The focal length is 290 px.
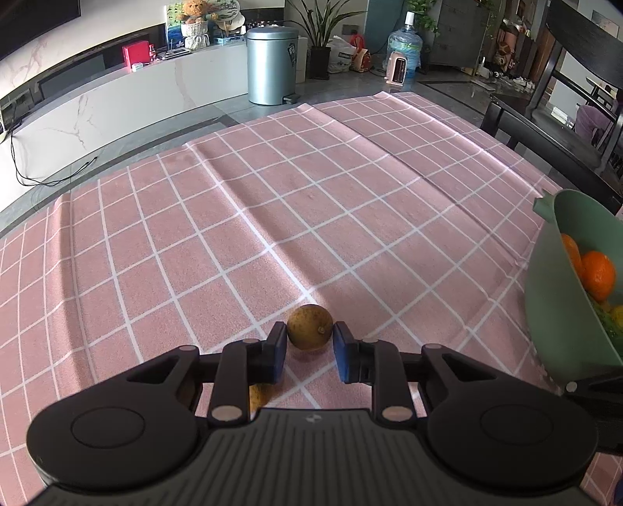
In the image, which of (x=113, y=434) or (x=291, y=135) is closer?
(x=113, y=434)

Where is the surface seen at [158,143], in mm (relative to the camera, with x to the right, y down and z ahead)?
(-675, -511, 1067)

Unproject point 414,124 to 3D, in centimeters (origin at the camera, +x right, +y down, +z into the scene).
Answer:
(15.2, -20.3, 38.3)

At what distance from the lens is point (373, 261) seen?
21.6 centimetres

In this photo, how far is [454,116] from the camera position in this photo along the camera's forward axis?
439 mm

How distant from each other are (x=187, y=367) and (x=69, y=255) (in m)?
0.22

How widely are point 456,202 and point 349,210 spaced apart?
0.401ft

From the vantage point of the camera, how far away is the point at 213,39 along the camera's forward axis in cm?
118.2

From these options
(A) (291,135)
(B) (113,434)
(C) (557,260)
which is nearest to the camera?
(B) (113,434)

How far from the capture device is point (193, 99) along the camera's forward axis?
123.5 centimetres

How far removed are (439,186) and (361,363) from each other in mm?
248

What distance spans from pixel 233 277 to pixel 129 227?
11.7cm

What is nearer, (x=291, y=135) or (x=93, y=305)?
(x=93, y=305)

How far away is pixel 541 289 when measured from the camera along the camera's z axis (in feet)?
0.51

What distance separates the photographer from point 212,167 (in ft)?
0.90

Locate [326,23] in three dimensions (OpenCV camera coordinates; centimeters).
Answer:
(8.4, -150.4, 139.2)

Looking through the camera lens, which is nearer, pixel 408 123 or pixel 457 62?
pixel 408 123

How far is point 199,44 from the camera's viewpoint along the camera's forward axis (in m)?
1.12

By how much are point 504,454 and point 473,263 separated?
211 millimetres

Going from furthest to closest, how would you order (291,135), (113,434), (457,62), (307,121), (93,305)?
(457,62) → (307,121) → (291,135) → (93,305) → (113,434)

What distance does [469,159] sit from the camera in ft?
1.11

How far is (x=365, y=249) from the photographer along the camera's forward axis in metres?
0.22

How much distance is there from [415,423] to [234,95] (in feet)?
5.51
